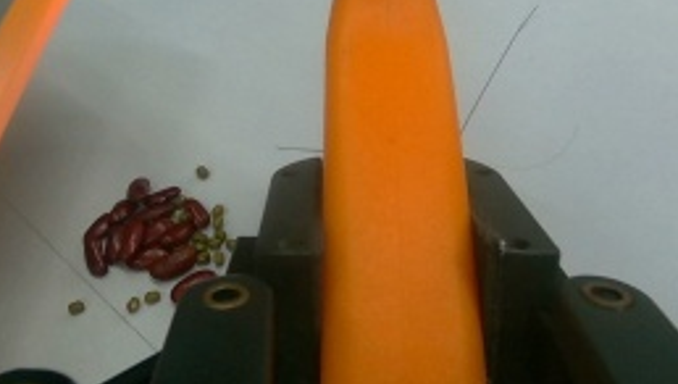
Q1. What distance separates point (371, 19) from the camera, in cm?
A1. The camera is 11.7 centimetres from point (371, 19).

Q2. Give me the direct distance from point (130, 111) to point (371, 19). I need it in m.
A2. It's about 0.169 metres.

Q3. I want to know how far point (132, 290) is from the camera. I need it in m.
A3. The depth is 0.204 metres.

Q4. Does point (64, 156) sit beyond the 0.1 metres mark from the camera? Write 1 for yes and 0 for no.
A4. 1

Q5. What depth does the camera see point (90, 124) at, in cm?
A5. About 24.9 centimetres from the camera.

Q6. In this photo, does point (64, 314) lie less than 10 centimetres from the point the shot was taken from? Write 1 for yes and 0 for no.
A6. 0

